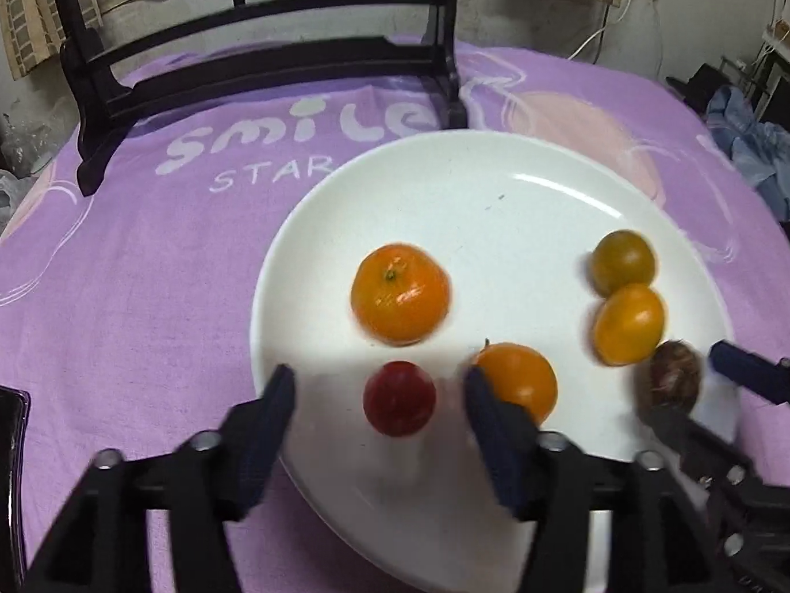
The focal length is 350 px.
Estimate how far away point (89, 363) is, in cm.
15.0
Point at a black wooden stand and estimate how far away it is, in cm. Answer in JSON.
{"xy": [246, 62], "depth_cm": 25.6}
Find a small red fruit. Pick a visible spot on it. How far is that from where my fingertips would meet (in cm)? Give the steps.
Where the fingertips would meet: pixel (377, 377), depth ~ 13.1 cm
Small red fruit: pixel (399, 397), depth ~ 12.4 cm
Ahead = object depth - fingertip depth = 12.4 - 13.1 = -0.7 cm
Right of the fingertips ~ 0.8 cm
Down from the fingertips ~ 0.6 cm
Total distance = sqrt(ahead**2 + right**2 + down**2) = sqrt((-0.7)**2 + 0.8**2 + 0.6**2) = 1.2 cm
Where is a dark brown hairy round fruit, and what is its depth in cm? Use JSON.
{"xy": [674, 376], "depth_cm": 12.0}
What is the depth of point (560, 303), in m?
0.173
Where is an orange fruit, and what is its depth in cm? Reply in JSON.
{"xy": [522, 381], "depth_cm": 11.6}
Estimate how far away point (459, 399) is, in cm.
14.5
